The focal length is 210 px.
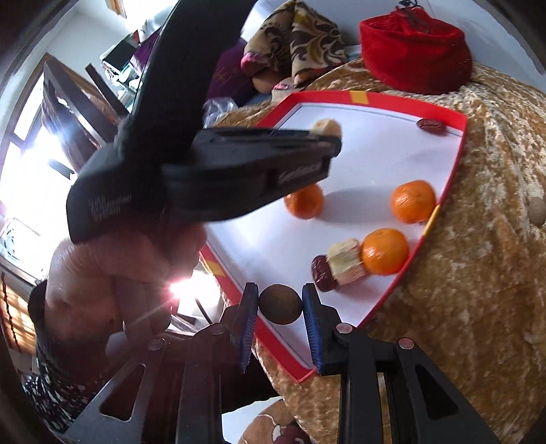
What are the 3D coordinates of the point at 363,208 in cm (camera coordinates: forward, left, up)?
(16.3, -7.1, 2.1)

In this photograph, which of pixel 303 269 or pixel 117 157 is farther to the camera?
pixel 303 269

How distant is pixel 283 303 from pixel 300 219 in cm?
8.7

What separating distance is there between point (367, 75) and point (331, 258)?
30.1 centimetres

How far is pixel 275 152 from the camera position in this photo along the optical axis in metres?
0.073

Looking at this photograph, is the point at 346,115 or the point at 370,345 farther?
the point at 346,115

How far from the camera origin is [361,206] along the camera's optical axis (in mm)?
165

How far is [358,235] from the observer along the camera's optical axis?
0.512ft

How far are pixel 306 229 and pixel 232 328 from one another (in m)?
0.123

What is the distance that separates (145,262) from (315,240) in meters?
0.132

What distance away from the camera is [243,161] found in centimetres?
6.2

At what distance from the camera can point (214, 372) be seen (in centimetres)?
5.5

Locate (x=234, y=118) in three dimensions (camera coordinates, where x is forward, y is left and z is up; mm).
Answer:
(350, 83, 219)

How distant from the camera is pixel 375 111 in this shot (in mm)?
203

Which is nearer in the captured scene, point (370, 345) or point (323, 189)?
point (370, 345)

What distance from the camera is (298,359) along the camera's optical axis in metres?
0.136

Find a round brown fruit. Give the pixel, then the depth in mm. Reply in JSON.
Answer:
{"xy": [281, 304], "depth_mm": 109}

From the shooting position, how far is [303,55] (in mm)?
263
